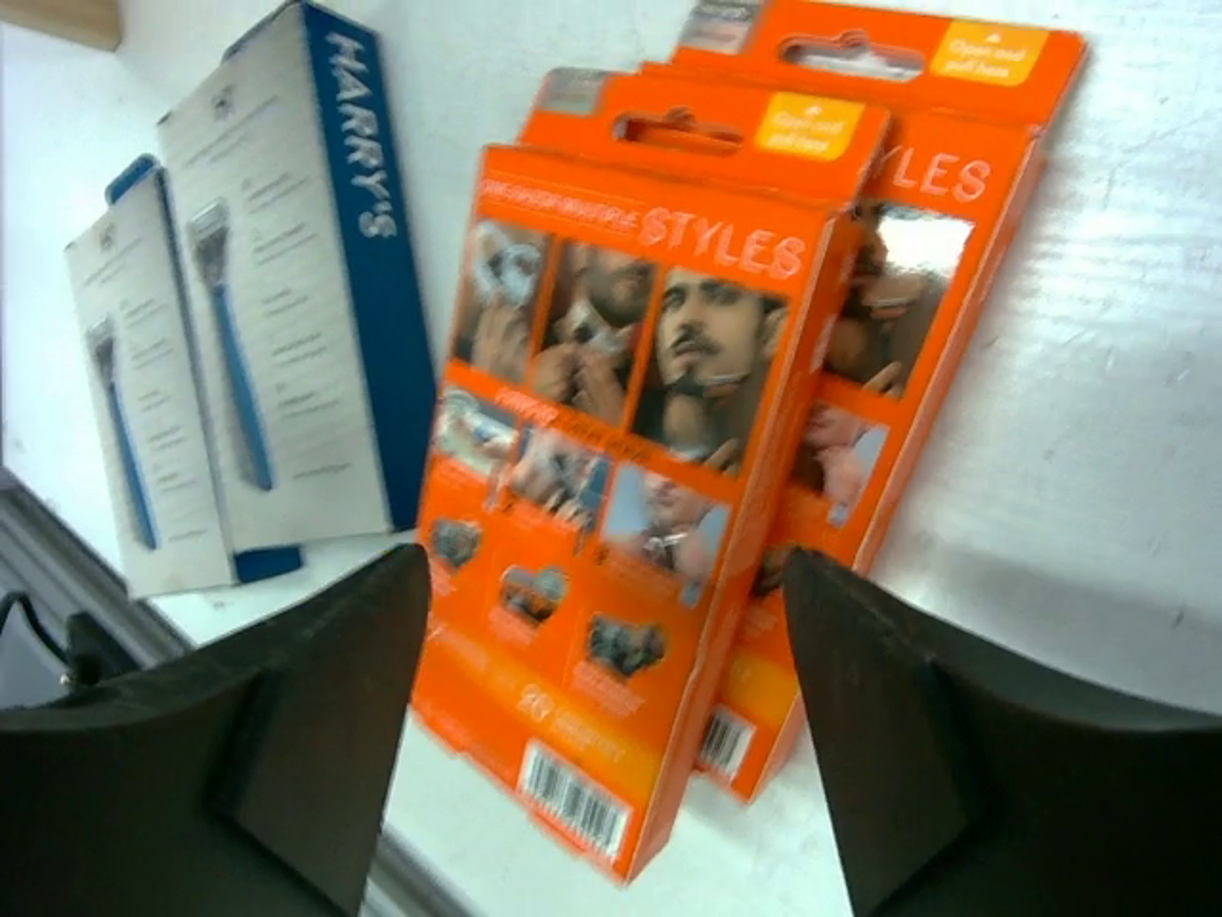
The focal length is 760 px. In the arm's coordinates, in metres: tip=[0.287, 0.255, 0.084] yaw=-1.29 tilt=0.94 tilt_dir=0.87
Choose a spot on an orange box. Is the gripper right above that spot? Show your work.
Orange box: pixel (646, 314)
Spot straight below the gripper: (672, 524)
Offset right in the image ≈ -0.008 m
Offset up in the image ≈ 0.048 m
Image right, in the arm's axes = (cos(yaw), sin(yaw)) = (cos(-1.29), sin(-1.29)) = (0.277, -0.961)
Image up, in the arm's axes = (-sin(yaw), cos(yaw)) = (0.961, 0.277)
Move = offset right × image right + offset up × image up = -0.008 × (0.277, -0.961) + 0.048 × (0.961, 0.277) = (0.044, 0.021) m
Goal = tip + move = (0.287, 0.255) + (0.044, 0.021) = (0.331, 0.276) m
Length of the move = √(0.044² + 0.021²) = 0.049 m
Lined up (within 0.02 m)? 0.049 ≥ 0.02, so no
